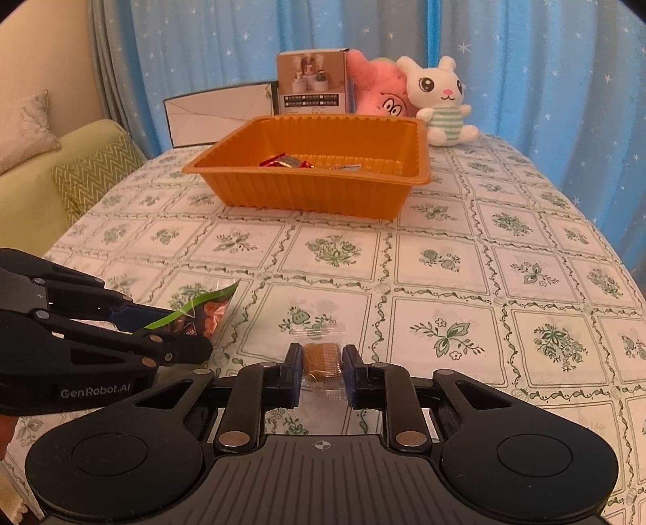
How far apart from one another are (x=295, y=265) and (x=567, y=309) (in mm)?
255

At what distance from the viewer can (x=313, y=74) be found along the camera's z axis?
484 millimetres

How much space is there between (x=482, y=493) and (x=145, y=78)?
1.564m

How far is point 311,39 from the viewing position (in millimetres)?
691

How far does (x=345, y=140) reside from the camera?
0.429 meters

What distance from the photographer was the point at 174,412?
0.063 metres

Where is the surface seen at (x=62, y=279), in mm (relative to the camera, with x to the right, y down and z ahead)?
(-158, 0, 134)

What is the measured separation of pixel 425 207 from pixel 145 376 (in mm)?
326

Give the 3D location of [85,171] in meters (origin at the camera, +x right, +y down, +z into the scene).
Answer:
(-0.967, -0.444, 0.897)

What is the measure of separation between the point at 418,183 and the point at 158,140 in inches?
56.67

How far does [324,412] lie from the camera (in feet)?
0.550

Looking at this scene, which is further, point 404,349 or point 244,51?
point 244,51

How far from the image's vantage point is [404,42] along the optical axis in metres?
0.539

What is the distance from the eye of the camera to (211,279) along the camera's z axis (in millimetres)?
264

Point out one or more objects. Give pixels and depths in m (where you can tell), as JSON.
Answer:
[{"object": "white folder", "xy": [218, 111], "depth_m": 0.546}, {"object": "product box", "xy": [312, 83], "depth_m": 0.496}, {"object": "clear wrapper", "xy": [322, 358]}, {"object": "pink plush", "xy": [378, 91], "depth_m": 0.494}, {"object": "white bunny plush", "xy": [442, 105], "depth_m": 0.451}, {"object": "green sofa", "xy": [61, 182]}]

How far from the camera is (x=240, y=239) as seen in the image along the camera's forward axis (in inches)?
12.15

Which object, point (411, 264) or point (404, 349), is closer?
point (404, 349)
